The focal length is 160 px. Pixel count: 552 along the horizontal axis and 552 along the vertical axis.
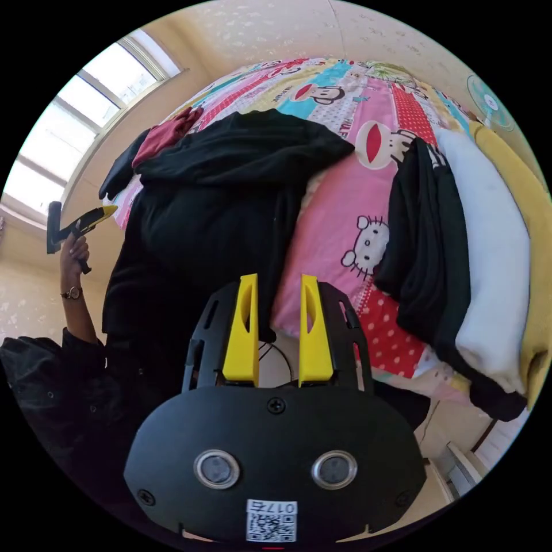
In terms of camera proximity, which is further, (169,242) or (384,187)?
(169,242)

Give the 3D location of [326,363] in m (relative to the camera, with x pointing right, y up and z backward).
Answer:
(0.021, -0.035, -0.064)

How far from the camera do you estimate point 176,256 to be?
290 mm

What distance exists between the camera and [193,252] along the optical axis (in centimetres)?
27.3

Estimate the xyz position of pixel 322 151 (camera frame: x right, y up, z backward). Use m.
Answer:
(0.078, 0.226, -0.219)

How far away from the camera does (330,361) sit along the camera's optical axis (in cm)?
6.4

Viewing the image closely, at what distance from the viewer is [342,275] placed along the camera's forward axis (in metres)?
0.20

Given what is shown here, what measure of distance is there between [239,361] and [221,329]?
20 mm

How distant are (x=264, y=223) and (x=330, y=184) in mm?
128

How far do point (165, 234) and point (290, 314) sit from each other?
306 millimetres

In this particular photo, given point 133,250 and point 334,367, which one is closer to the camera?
point 334,367

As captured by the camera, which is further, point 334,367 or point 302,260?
point 302,260

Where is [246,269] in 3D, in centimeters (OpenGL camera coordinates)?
(-4.7, 1.9, -24.0)

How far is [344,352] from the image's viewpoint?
6.8cm

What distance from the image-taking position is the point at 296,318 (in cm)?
21.8

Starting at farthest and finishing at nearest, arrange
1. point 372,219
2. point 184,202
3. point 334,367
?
point 184,202 > point 372,219 > point 334,367

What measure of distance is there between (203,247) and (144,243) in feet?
0.71

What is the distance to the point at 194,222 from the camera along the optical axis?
0.27 metres

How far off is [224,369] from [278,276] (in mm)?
172

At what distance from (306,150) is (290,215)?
126mm

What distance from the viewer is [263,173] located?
230mm

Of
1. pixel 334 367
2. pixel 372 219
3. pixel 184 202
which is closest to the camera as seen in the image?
pixel 334 367

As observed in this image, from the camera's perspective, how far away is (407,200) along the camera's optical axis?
174 mm
